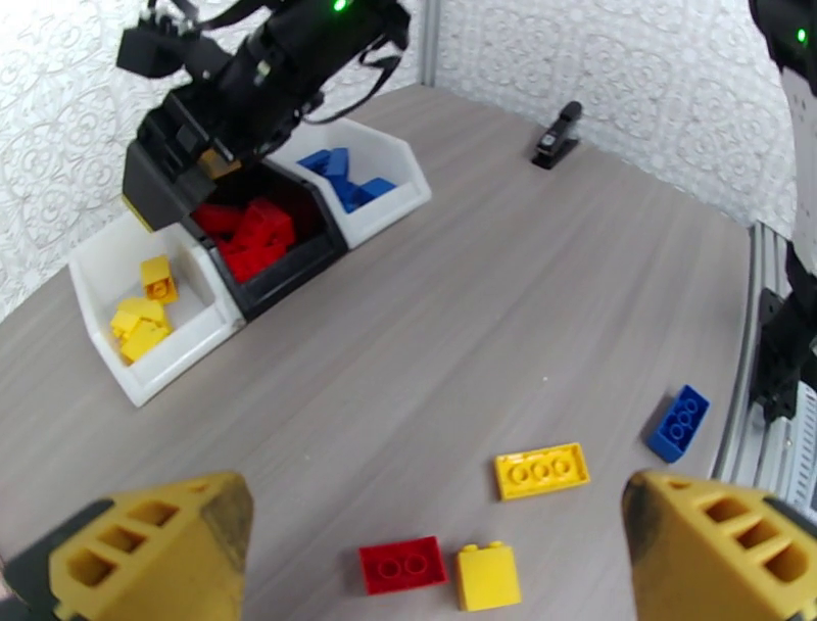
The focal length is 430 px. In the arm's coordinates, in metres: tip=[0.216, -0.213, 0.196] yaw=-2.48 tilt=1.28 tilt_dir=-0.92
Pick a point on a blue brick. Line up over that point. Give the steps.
Blue brick: at (670, 440)
Spot straight below the gripper: (419, 583)
Error right in the image: about 0.196 m
Error up in the image: about 0.091 m
Image right, in the arm's axes = (cos(yaw), sin(yaw)) = (cos(-2.48), sin(-2.48)) = (-0.789, -0.614)
Image up, in the arm's axes = (-sin(yaw), cos(yaw)) = (0.614, -0.789)
Move = error right * image right + error up * image up = 0.196 * (-0.789, -0.614) + 0.091 * (0.614, -0.789) = (-0.099, -0.192) m
Goal = tip + move = (0.216, -0.213) + (-0.099, -0.192) = (0.117, -0.405) m
Length of the move = sqrt((-0.099)^2 + (-0.192)^2) = 0.216 m
Lined up to begin with (within 0.02 m)? 0.216 >= 0.02, so no
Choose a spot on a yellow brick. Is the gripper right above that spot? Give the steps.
Yellow brick: at (555, 469)
Spot straight below the gripper: (419, 583)
Error right in the image: about 0.095 m
Error up in the image: about 0.080 m
Image right, in the arm's axes = (cos(yaw), sin(yaw)) = (cos(-2.48), sin(-2.48)) = (-0.789, -0.614)
Image up, in the arm's axes = (-sin(yaw), cos(yaw)) = (0.614, -0.789)
Move = error right * image right + error up * image up = 0.095 * (-0.789, -0.614) + 0.080 * (0.614, -0.789) = (-0.026, -0.121) m
Goal = tip + move = (0.216, -0.213) + (-0.026, -0.121) = (0.190, -0.334) m
Length of the move = sqrt((-0.026)^2 + (-0.121)^2) = 0.124 m
Lined up (within 0.02 m)? 0.124 >= 0.02, so no
